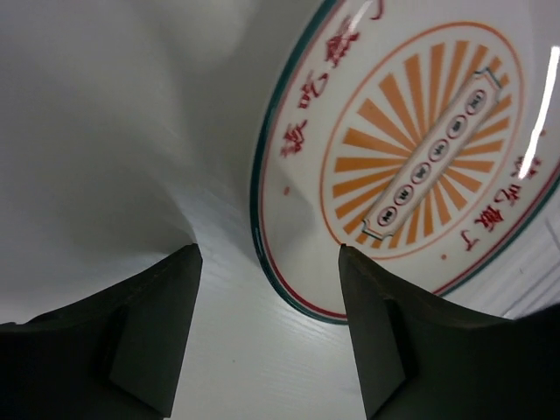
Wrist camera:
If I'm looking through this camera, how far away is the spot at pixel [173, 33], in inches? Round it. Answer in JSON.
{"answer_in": 4}
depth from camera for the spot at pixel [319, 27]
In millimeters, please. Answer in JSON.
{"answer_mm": 106}
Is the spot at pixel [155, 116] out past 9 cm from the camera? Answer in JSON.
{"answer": true}
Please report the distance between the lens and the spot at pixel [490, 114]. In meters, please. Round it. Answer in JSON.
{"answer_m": 0.18}
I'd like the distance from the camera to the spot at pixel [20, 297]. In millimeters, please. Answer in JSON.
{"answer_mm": 126}
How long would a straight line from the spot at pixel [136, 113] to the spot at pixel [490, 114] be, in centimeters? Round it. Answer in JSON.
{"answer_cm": 17}
